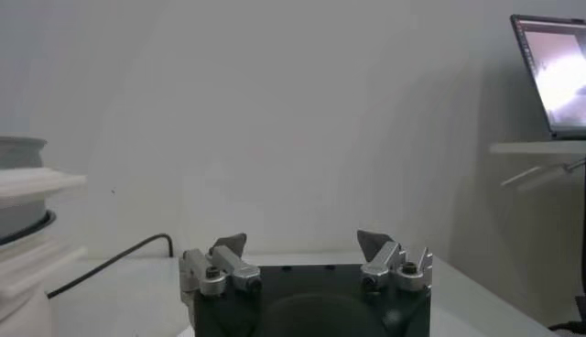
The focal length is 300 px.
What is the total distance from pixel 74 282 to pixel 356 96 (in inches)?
22.78

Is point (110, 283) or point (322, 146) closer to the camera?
point (110, 283)

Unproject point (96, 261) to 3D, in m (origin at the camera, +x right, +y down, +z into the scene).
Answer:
(-0.363, 0.160, 0.548)

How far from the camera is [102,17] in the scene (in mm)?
541

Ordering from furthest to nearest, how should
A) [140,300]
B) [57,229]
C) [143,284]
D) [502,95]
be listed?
[502,95], [57,229], [143,284], [140,300]

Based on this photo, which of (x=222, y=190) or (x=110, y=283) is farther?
(x=222, y=190)

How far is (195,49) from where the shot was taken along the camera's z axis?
56.4 cm

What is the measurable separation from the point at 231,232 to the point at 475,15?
0.680 m

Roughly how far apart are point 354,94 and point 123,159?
1.526 feet

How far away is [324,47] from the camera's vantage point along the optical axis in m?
0.594

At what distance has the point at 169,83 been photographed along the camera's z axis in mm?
564

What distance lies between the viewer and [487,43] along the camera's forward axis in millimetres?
640

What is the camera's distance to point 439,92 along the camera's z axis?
633 mm

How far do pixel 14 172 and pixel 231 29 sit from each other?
1.521ft

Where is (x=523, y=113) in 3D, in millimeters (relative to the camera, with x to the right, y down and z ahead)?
(507, -135, 663)

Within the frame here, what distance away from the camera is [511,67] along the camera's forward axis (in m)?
0.651

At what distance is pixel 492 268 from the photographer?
2.227 feet

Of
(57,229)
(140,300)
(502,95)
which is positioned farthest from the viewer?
(502,95)

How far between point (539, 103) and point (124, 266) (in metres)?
0.784

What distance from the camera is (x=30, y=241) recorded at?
8.80 inches

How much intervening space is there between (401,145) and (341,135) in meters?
0.130

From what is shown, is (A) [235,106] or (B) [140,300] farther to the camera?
(A) [235,106]

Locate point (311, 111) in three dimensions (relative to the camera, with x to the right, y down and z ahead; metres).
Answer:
(0.034, -0.124, 0.601)
